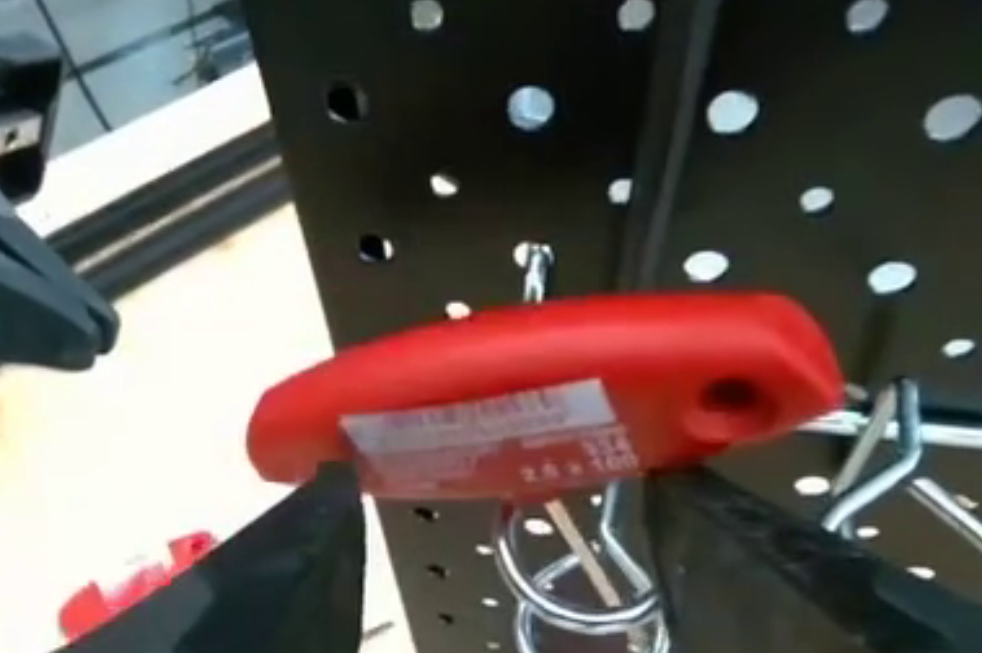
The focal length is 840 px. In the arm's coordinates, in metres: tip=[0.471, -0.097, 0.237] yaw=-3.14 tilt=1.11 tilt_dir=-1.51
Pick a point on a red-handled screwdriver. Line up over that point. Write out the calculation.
Red-handled screwdriver: pixel (550, 410)
Going straight down, the gripper lands at: (516, 491)
Gap right in the image ≈ 0.005 m
Gap up in the image ≈ -0.002 m
Image right, in the arm's axes = (cos(yaw), sin(yaw)) = (cos(-3.14), sin(-3.14)) = (-1.000, -0.002)
Image up, in the arm's axes = (-sin(yaw), cos(yaw)) = (0.002, -1.000)
Move = gap right × image right + gap up × image up = 0.005 × (-1.000, -0.002) + (-0.002) × (0.002, -1.000) = (-0.005, 0.002) m
New position = tip + move = (0.471, -0.097) + (-0.005, 0.002) = (0.466, -0.095) m
Length of the move = √((-0.005)² + 0.002²) = 0.005 m
Lined up before moving (within 0.02 m)? 0.005 < 0.02, so yes
